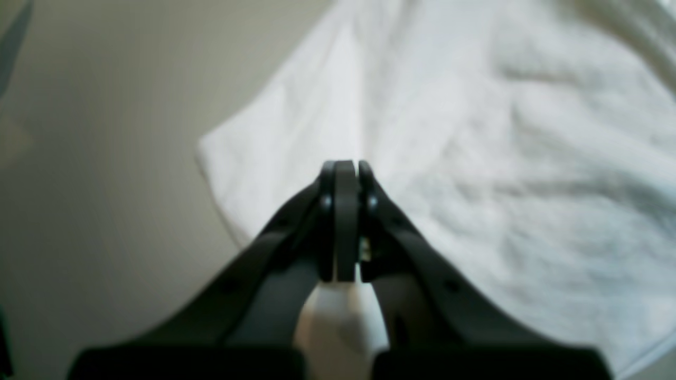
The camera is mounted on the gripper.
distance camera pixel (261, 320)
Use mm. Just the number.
65
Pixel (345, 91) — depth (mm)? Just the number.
165
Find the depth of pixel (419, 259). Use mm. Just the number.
72
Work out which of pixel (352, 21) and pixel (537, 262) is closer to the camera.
pixel (537, 262)
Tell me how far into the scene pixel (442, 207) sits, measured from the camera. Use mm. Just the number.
146
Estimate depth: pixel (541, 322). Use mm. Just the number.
130
